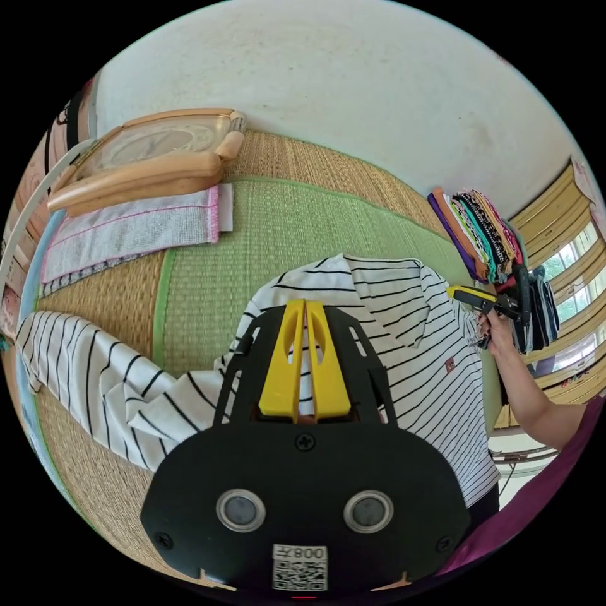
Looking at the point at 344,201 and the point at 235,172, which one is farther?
the point at 344,201

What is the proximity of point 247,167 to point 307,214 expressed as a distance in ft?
0.788

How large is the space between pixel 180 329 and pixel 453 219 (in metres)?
1.451

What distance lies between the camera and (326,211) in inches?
17.25

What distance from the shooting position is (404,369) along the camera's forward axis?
13.02 inches

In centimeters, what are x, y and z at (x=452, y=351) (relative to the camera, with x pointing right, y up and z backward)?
(46.6, -13.3, -43.4)

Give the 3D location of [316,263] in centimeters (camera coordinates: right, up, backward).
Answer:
(2.4, 9.0, -34.6)

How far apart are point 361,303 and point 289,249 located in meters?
0.186

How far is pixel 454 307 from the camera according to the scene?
528 mm

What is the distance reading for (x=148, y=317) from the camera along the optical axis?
21.5 centimetres

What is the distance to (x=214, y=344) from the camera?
0.246 metres

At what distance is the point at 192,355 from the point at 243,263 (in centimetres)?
17.9

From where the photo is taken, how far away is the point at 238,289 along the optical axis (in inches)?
11.34

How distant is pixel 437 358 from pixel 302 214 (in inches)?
20.33

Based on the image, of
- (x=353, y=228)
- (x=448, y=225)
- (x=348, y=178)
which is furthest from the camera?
(x=448, y=225)

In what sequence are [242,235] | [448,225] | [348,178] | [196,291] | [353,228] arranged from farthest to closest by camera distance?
[448,225], [348,178], [353,228], [242,235], [196,291]

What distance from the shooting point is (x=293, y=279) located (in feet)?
1.036

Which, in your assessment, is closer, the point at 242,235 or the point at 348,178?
the point at 242,235

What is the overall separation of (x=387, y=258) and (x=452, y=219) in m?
0.936

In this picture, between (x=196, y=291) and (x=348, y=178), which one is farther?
(x=348, y=178)

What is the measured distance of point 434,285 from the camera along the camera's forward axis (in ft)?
1.649

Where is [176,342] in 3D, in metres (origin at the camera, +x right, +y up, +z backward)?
(-0.193, -0.050, -0.224)

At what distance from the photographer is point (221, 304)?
26.9cm
